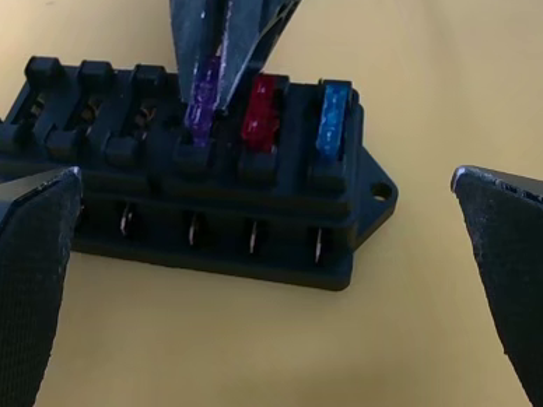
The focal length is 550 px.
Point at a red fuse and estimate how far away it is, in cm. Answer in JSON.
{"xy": [262, 105], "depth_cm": 12.5}
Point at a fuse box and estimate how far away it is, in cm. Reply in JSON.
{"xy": [186, 174], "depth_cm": 12.4}
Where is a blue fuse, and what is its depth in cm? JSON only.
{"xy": [333, 113], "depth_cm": 12.1}
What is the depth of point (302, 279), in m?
0.128
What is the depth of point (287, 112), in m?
0.129
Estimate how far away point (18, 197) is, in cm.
7.6
